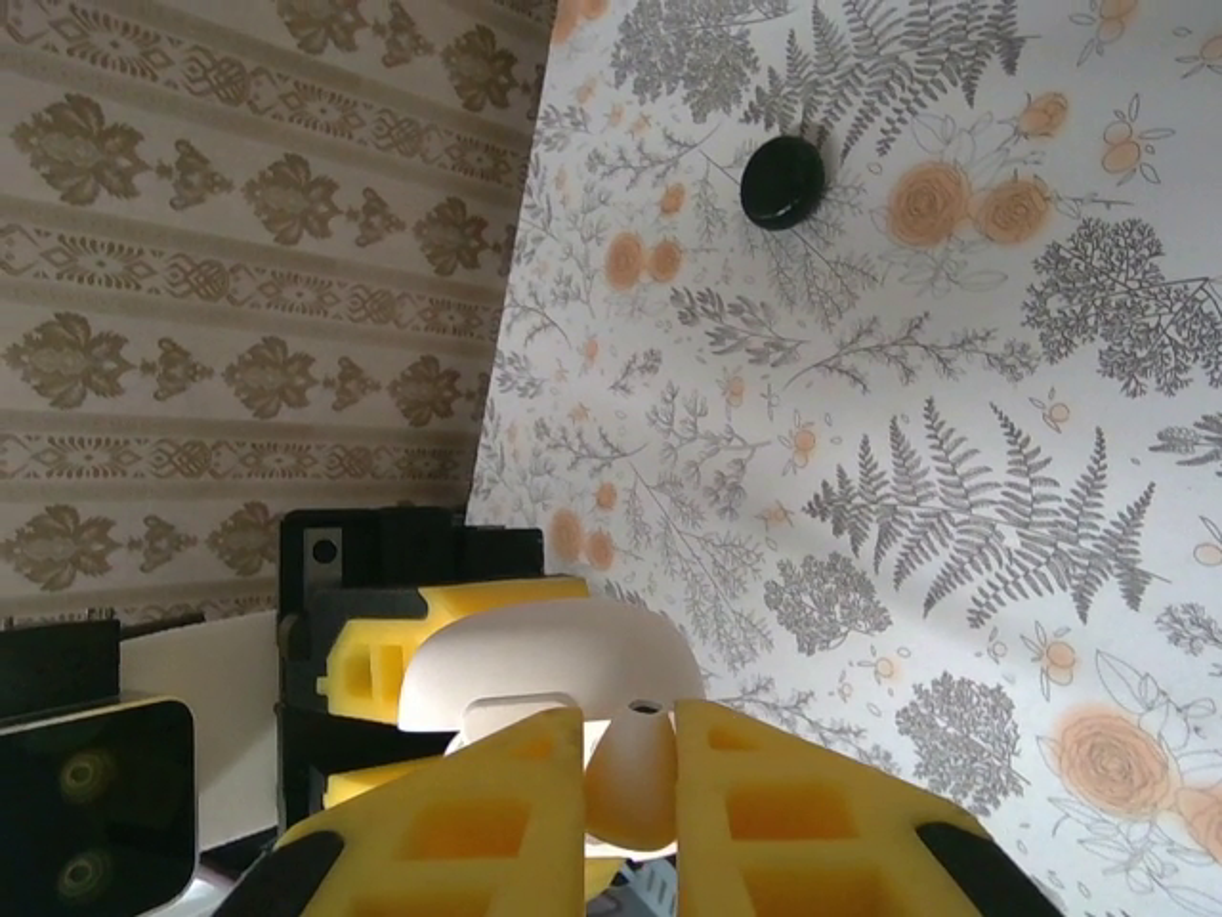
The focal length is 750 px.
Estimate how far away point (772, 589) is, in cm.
41.7
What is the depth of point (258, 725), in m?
0.183
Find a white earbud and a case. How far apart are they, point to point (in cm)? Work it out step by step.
White earbud: at (644, 780), depth ≈ 7.9 cm
Case: at (545, 660), depth ≈ 9.9 cm
Offset in the image plane ≈ 1.5 cm
Depth offset = 9.9 - 7.9 = 2.0 cm
Total distance = sqrt(offset in the image plane^2 + depth offset^2) = sqrt(1.5^2 + 2.0^2) = 2.5 cm
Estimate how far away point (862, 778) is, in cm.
7.1
